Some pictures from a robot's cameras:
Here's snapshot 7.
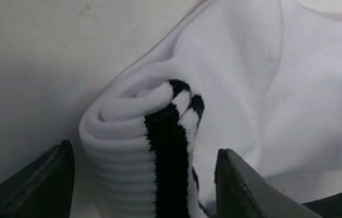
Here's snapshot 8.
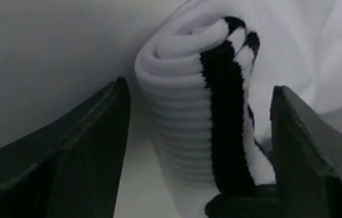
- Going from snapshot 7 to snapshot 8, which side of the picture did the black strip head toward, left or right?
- Right
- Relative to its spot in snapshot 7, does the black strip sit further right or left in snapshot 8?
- Right
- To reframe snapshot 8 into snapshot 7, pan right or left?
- Right
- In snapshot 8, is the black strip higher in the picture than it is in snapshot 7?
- Yes
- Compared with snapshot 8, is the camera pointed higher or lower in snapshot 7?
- Higher
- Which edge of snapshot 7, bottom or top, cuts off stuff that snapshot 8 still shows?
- Bottom
